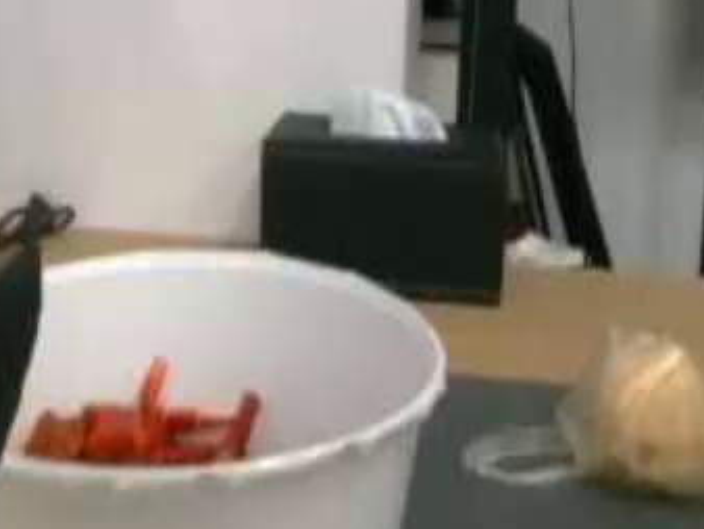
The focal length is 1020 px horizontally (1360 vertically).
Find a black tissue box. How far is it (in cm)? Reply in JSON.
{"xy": [400, 215], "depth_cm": 80.6}
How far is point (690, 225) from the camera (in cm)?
313.6
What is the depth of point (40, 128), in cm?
94.6
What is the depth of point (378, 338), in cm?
49.4
